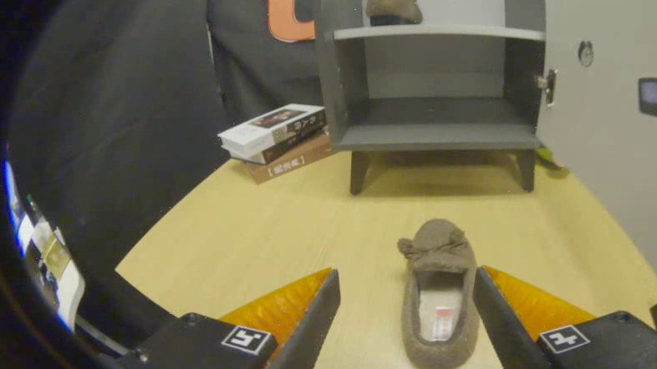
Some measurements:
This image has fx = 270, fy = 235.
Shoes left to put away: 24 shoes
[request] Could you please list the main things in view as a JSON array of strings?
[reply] ["brown shoe", "grey cabinet", "stack of books", "wooden table", "black curtain", "gripper fingers"]
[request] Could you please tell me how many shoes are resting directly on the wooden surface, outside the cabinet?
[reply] There is one shoe resting directly on the wooden surface.
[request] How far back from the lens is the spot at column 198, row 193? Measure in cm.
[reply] 64.9
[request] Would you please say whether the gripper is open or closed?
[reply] It is open.
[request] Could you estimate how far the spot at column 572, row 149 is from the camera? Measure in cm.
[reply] 23.5
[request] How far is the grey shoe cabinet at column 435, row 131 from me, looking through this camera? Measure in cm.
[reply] 41.7
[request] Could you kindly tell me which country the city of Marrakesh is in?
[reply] Morocco
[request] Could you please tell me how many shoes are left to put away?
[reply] 24 shoes
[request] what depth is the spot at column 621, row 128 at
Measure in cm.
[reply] 13.9
